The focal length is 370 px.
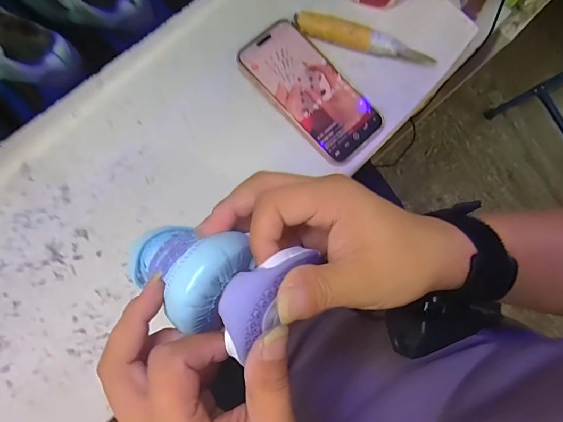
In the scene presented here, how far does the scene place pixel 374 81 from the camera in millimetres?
416

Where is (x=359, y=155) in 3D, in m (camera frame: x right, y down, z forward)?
(0.085, -0.061, 0.400)

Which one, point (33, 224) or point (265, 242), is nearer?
point (265, 242)

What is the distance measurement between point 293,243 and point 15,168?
299 millimetres

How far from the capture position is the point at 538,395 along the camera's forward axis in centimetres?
20.7

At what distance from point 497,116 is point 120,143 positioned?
149.2 centimetres

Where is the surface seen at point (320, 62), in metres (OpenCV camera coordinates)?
(0.042, -0.162, 0.400)

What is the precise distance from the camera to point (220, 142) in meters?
0.40

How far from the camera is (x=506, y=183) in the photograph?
136.5 centimetres

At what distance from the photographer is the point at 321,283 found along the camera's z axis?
0.18 meters

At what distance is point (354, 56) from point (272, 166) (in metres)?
0.16

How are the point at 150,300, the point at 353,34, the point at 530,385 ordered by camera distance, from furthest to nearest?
the point at 353,34, the point at 530,385, the point at 150,300

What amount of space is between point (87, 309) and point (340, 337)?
0.25m

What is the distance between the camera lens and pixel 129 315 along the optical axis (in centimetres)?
19.1

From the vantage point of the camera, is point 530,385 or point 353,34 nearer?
point 530,385

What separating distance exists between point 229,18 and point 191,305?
0.34 m

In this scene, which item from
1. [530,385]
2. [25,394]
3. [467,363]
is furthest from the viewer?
[25,394]

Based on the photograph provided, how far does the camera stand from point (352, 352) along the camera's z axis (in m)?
0.36

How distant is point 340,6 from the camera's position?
0.43 m

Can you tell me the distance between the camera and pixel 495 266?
0.719ft

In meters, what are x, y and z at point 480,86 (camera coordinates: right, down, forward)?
(0.788, -0.493, 1.454)

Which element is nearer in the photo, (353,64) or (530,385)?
(530,385)

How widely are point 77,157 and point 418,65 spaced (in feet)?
1.25
